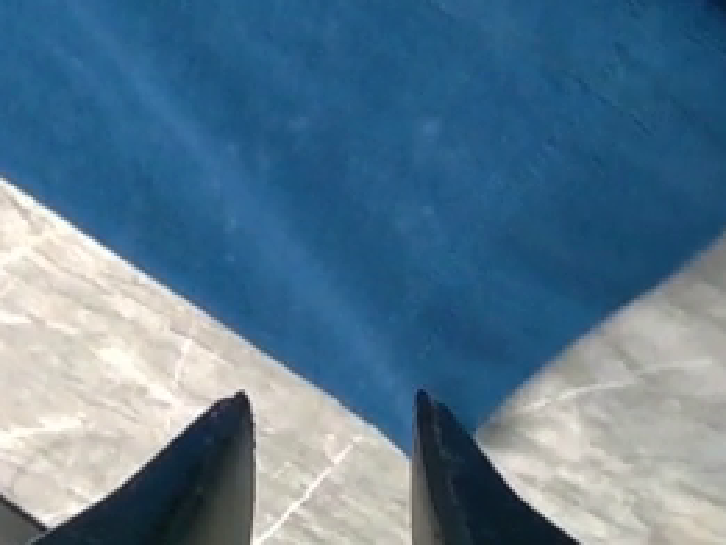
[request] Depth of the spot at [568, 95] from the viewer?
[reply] I'd say 0.148 meters.
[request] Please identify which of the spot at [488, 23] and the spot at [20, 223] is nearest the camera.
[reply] The spot at [488, 23] is nearer.
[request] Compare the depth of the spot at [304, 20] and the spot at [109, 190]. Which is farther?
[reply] Looks like the spot at [109, 190].
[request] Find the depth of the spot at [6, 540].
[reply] Estimated at 0.388 meters.
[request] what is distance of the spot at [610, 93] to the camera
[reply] I'd say 0.142 meters.
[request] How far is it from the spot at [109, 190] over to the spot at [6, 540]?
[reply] About 0.228 meters.
